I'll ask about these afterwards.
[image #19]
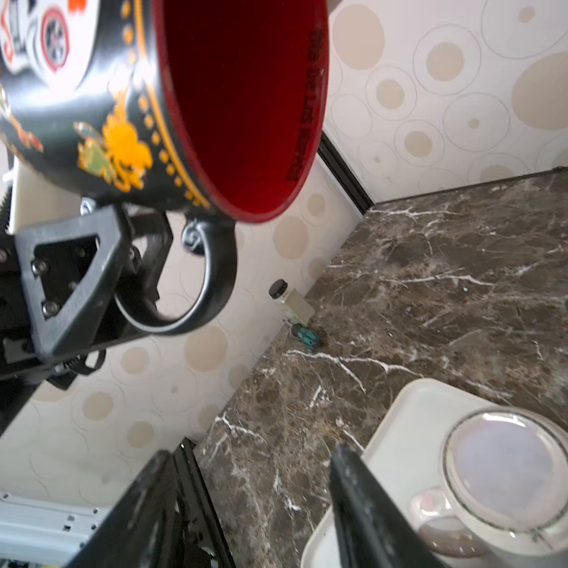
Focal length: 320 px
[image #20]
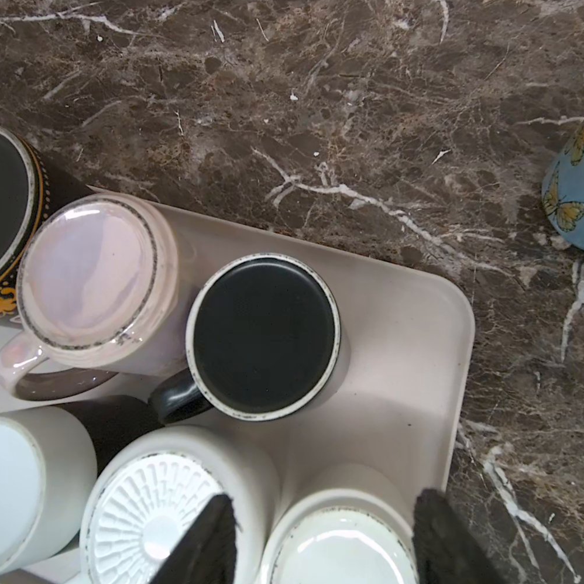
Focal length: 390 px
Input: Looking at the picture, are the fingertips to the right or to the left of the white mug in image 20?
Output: right
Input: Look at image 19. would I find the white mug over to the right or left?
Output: right
